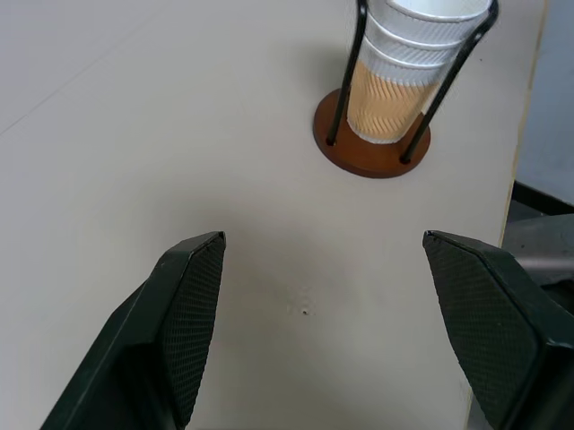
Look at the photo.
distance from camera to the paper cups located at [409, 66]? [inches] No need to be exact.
approx. 9 inches
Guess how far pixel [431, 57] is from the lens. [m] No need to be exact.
approx. 0.22 metres
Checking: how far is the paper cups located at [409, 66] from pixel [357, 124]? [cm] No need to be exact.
approx. 8 centimetres
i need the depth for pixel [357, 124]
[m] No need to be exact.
approx. 0.30 metres
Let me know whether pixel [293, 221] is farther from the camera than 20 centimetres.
yes
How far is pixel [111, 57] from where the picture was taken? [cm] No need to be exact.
approx. 36 centimetres
